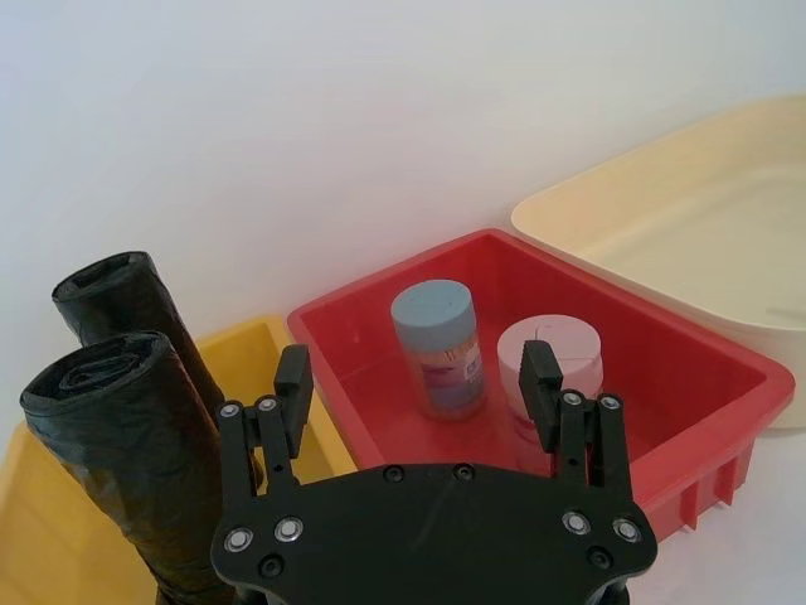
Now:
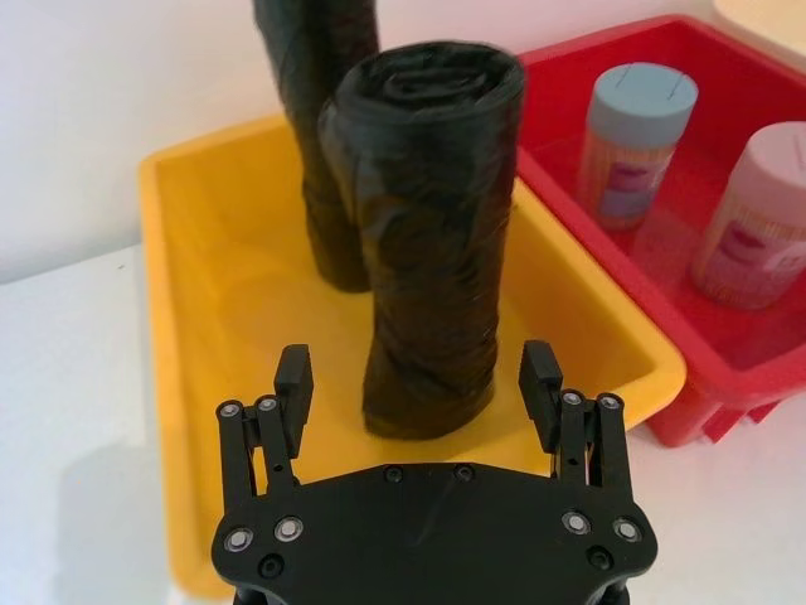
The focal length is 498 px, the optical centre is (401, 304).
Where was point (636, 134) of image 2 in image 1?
[426, 341]
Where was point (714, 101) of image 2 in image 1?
[530, 293]
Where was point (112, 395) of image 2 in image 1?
out of view
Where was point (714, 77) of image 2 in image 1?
[522, 275]
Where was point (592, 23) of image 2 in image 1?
[426, 245]
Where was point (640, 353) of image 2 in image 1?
hidden
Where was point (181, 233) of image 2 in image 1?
[49, 483]
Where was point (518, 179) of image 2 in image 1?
[320, 398]
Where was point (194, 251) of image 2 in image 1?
[67, 497]
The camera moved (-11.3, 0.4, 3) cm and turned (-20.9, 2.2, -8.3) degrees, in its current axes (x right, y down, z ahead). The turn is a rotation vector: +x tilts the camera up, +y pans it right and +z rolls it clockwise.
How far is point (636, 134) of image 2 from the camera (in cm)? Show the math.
Same point in image 1: (426, 341)
Lens distortion: small
With the camera's turn undone = (426, 341) rotated by (20.9, -2.2, 8.3) degrees = (415, 158)
Disparity in x = 415 - 636 = -221 px
Pixels from centre = 415 - 401 = 14 px
Depth = (focal length × move right - pixels from centre × move ahead) / disparity = (498 × (-11.3) - 14 × 3) / (-221) = (-5627.4 - 42) / (-221) = -5669.4 / (-221) = 25.7 cm
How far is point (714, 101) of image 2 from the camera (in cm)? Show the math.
Same point in image 1: (530, 293)
Lens distortion: small
With the camera's turn undone = (530, 293) rotated by (20.9, -2.2, 8.3) degrees = (532, 122)
Disparity in x = 532 - 714 = -182 px
Pixels from centre = 532 - 401 = 131 px
Depth = (focal length × move right - pixels from centre × move ahead) / disparity = (498 × (-11.3) - 131 × 3) / (-182) = (-5627.4 - 393) / (-182) = -6020.4 / (-182) = 33.1 cm
